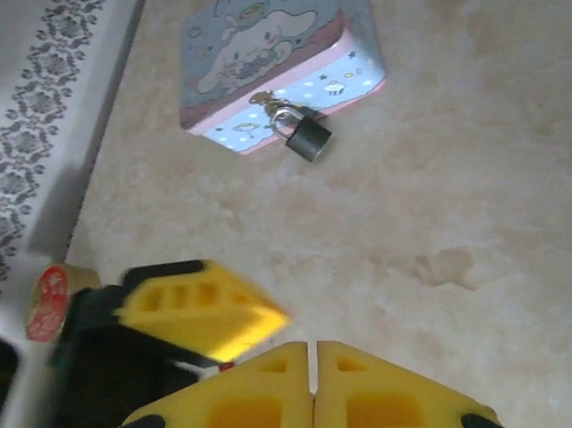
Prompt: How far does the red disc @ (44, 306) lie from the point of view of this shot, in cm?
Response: About 55.1 cm

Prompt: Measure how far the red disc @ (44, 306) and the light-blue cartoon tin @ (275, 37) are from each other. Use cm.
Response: About 41.7 cm

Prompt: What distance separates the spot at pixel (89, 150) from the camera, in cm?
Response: About 71.2 cm

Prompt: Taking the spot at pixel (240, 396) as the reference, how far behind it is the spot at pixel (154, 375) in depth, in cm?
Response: About 13.9 cm

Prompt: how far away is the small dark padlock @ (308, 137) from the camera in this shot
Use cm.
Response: About 38.3 cm

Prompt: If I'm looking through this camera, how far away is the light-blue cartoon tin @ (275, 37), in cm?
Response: About 35.8 cm

